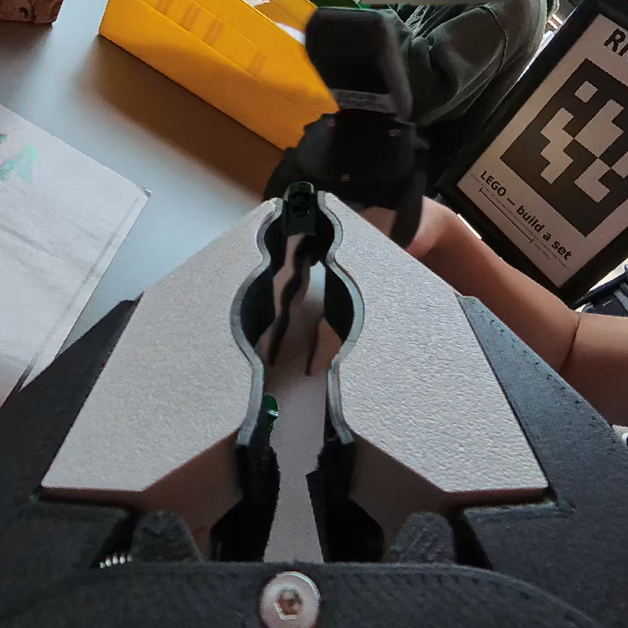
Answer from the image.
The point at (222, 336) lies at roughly 3.5 inches from the camera.
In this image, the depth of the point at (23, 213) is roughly 10.5 inches.
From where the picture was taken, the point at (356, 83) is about 10.6 inches away.
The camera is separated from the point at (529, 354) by 3.4 inches.
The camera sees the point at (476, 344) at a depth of 3.4 inches.
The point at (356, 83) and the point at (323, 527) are 9.1 inches apart.
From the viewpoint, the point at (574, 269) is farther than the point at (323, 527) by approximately 14.3 inches.
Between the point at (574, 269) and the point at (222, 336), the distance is 25.1 inches.
